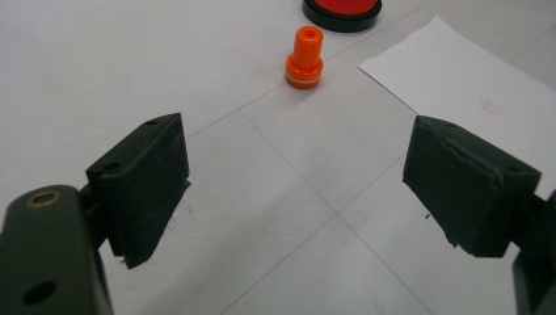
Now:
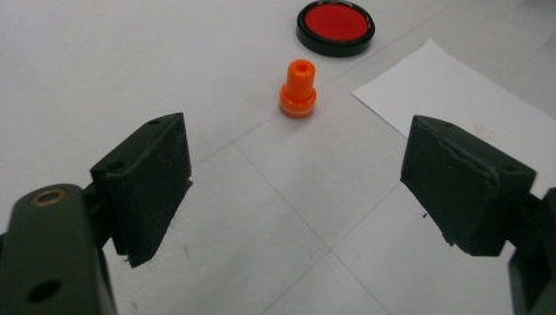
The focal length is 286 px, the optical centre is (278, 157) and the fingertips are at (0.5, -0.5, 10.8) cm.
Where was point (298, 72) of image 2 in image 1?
[306, 38]
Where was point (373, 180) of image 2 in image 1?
[380, 149]
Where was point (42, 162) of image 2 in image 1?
[44, 125]
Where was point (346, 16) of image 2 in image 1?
out of view
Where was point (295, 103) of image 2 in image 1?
[302, 71]
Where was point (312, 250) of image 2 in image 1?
[318, 213]
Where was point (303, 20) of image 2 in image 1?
out of view
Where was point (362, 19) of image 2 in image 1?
out of view
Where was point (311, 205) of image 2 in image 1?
[317, 171]
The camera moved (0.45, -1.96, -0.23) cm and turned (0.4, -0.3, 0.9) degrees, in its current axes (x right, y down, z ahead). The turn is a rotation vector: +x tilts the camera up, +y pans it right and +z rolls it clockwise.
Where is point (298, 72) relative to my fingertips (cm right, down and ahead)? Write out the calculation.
In image 1: (306, 38)
Lens distortion: small
With the camera's turn undone = (306, 38) rotated by (-0.4, 0.3, -0.9) degrees = (306, 40)
Shift in y = 40 - 72 = -32 px
Pixels from centre = 40 - 157 = -117 px
Depth = (focal length * move down - pixels from centre * move ahead) / shift = (286 * (-1.96) - (-117) * (-0.23)) / (-32) = (-560.56 - 26.91) / (-32) = -587.47 / (-32) = 18.4 cm
Right of the camera = (x - centre x) * depth / focal length = (298 - 278) * 18.4 / 286 = 1.3 cm
Down from the camera = (y - centre y) * depth / focal length = (72 - 157) * 18.4 / 286 = -5.5 cm
From the fingertips = (right, down, depth) - fingertips = (1.3, -5.5, 18.4) - (0.5, -0.5, 10.8) = (0.8, -5.0, 7.6) cm
Is that point where the fingertips would close? no
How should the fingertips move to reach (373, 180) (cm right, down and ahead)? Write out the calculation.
In image 1: (380, 149)
Lens distortion: small
With the camera's turn undone = (380, 149) rotated by (-0.4, 0.3, -0.9) degrees = (382, 149)
Shift in y = 149 - 180 = -31 px
Pixels from centre = 149 - 157 = -8 px
Depth = (focal length * move down - pixels from centre * move ahead) / shift = (286 * (-1.96) - (-8) * (-0.23)) / (-31) = (-560.56 - 1.84) / (-31) = -562.4 / (-31) = 18.1 cm
Right of the camera = (x - centre x) * depth / focal length = (373 - 278) * 18.1 / 286 = 6.0 cm
Down from the camera = (y - centre y) * depth / focal length = (180 - 157) * 18.1 / 286 = 1.5 cm
From the fingertips = (right, down, depth) - fingertips = (6.0, 1.5, 18.1) - (0.5, -0.5, 10.8) = (5.5, 2.0, 7.3) cm
Is that point where the fingertips would close? no
